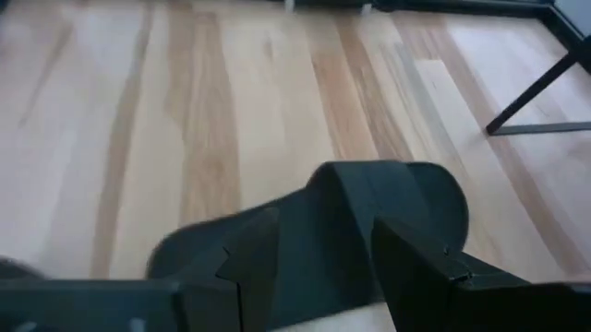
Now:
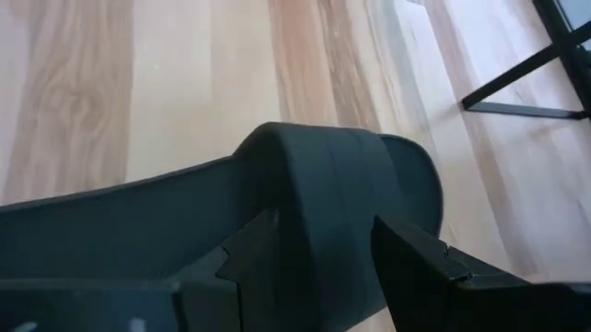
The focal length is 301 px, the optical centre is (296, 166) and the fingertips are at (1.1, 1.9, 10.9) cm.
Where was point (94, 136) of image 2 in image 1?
[221, 186]
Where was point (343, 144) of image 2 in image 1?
[378, 169]
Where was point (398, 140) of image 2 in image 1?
[425, 165]
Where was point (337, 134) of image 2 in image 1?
[372, 165]
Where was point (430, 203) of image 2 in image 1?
[456, 214]
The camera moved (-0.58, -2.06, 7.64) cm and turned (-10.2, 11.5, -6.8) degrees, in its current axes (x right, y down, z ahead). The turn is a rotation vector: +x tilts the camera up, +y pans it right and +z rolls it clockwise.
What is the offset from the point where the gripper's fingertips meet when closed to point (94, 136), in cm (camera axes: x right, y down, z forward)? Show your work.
In image 1: (221, 186)
Lens distortion: small
Corrected for the turn = (221, 186) rotated by (10.2, -11.5, 6.8) degrees = (153, 118)
Shift in x = 153 − 94 = 59 px
Pixels from centre = 153 − 296 = -143 px
Depth = (focal length × move right − pixels from centre × move ahead) ÷ shift = (301 × (-0.58) − (-143) × 7.64) ÷ 59 = (-174.58 − (-1092.52)) ÷ 59 = 917.94 ÷ 59 = 15.6 cm
Right of the camera = (x − centre x) × depth ÷ focal length = (94 − 296) × 15.6 ÷ 301 = -10.5 cm
Down from the camera = (y − centre y) × depth ÷ focal length = (136 − 166) × 15.6 ÷ 301 = -1.6 cm
From the fingertips = (right, down, depth) − fingertips = (-10.5, -1.6, 15.6) − (1.1, 1.9, 10.9) = (-11.6, -3.5, 4.7) cm
Between the fingers? no
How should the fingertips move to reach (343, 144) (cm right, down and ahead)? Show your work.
In image 1: (378, 169)
Lens distortion: small
Corrected for the turn = (378, 169) rotated by (10.2, -11.5, 6.8) degrees = (318, 122)
Shift in x = 318 − 343 = -25 px
Pixels from centre = 318 − 296 = 22 px
Depth = (focal length × move right − pixels from centre × move ahead) ÷ shift = (301 × (-0.58) − 22 × 7.64) ÷ (-25) = (-174.58 − 168.08) ÷ (-25) = -342.66 ÷ (-25) = 13.7 cm
Right of the camera = (x − centre x) × depth ÷ focal length = (343 − 296) × 13.7 ÷ 301 = 2.1 cm
Down from the camera = (y − centre y) × depth ÷ focal length = (144 − 166) × 13.7 ÷ 301 = -1.0 cm
From the fingertips = (right, down, depth) − fingertips = (2.1, -1.0, 13.7) − (1.1, 1.9, 10.9) = (1.0, -2.9, 2.8) cm
Between the fingers? no
